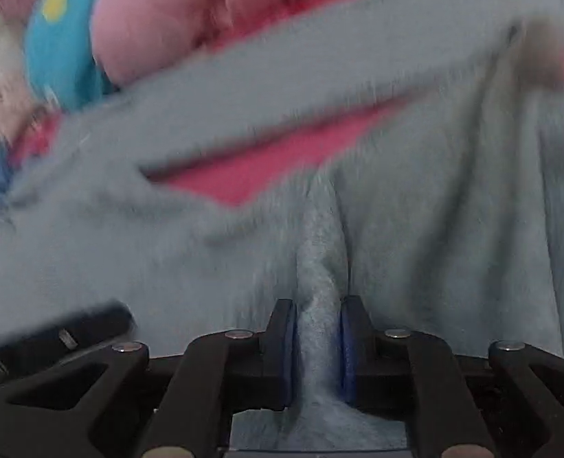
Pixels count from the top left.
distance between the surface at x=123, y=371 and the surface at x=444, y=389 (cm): 5.2
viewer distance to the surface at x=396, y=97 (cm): 28.0
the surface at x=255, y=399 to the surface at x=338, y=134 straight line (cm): 21.6
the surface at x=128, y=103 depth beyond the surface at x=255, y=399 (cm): 48.6
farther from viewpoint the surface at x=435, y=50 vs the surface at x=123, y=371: surface at x=435, y=50
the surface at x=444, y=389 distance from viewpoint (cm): 7.6
